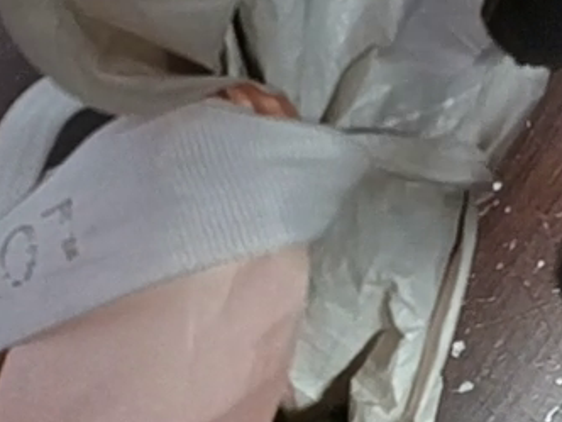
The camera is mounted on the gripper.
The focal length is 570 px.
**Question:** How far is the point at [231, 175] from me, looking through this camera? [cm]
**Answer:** 7.2

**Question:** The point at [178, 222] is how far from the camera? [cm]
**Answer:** 6.9

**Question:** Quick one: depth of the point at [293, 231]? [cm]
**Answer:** 7.3

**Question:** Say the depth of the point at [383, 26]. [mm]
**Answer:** 98

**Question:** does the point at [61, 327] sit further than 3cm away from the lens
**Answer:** yes

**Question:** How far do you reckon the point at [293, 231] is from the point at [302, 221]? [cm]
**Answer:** 0.2

